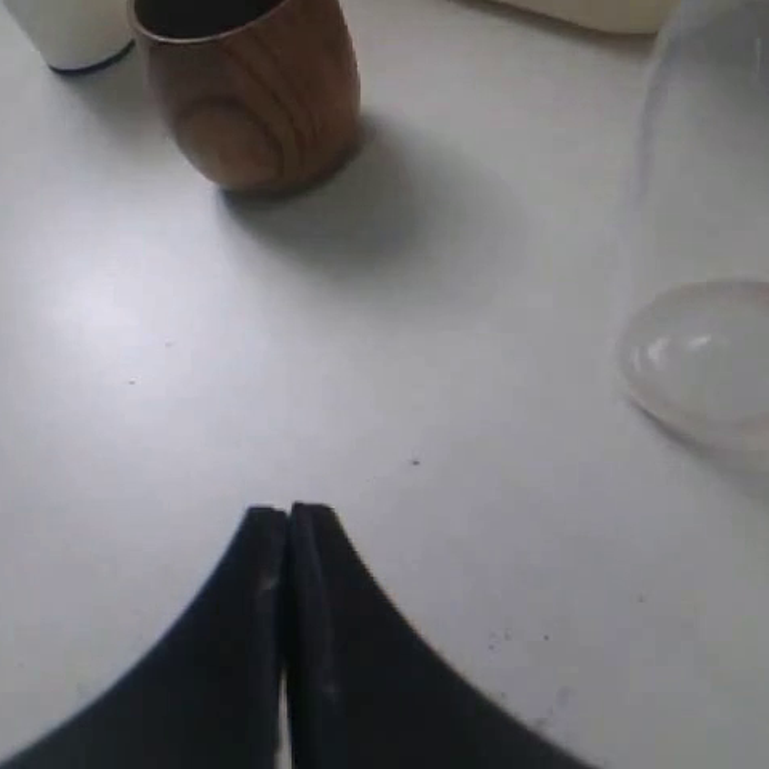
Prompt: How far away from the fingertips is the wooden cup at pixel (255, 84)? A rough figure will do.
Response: Approximately 0.18 meters.

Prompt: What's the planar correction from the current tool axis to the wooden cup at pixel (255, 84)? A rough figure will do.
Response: 0.01 meters to the left; 0.06 meters up.

